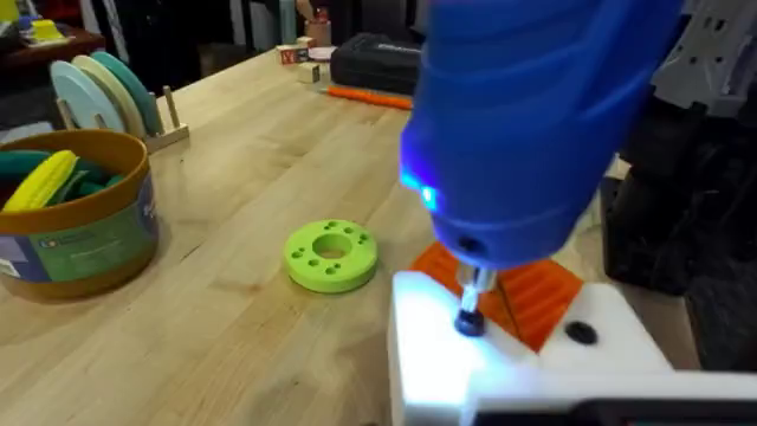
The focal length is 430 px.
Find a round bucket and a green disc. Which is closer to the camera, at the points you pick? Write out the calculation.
Round bucket: pixel (77, 244), depth ≈ 32.8 cm
Green disc: pixel (329, 249), depth ≈ 42.5 cm
Compare the depths: 32.8 < 42.5
Closer: round bucket
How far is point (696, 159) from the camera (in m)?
0.35
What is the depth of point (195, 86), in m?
0.78
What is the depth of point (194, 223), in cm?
45.6
